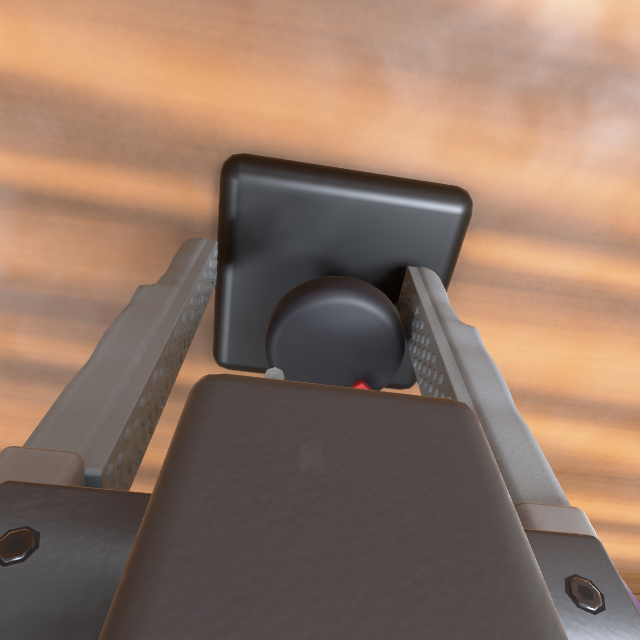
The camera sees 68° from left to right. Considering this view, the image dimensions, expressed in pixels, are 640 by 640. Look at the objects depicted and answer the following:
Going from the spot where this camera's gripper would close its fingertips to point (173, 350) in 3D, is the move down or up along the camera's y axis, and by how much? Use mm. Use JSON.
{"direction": "down", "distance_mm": 23}

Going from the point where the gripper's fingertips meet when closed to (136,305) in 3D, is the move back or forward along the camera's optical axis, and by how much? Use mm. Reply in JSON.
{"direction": "back", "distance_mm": 49}

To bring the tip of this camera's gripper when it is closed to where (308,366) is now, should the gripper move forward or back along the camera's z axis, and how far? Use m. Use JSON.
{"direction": "back", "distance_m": 0.020}

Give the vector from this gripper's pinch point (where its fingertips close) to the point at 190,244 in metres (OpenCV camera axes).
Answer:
(-0.039, -0.008, -0.014)

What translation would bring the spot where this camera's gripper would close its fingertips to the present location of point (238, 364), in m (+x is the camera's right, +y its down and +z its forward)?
(-0.030, 0.034, 0.028)

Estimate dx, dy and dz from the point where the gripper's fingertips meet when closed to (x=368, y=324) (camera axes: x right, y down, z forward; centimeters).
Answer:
(1.8, 1.7, -2.8)

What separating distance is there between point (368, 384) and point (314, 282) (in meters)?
0.037

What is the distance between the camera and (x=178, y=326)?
0.118 meters

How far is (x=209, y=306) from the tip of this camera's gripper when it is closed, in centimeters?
4.9

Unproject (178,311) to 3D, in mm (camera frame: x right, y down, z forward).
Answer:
(-36, -2, 119)

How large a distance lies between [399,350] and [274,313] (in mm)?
40

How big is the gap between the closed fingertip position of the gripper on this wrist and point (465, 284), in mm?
64

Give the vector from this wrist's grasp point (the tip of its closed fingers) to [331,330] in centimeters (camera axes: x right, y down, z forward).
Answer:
(0.7, 1.9, -2.7)

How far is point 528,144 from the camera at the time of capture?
16.0 cm

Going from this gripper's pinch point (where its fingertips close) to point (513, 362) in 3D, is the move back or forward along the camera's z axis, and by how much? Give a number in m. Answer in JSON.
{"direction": "forward", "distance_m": 0.039}

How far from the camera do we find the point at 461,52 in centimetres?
14.6

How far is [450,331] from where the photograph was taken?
12.8 cm

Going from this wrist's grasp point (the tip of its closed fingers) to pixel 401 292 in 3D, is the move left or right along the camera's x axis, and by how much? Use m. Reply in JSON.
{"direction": "right", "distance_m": 0.032}

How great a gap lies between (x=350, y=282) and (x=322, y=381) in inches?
1.31

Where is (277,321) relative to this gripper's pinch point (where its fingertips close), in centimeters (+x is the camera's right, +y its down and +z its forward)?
(-0.9, 1.7, -2.7)
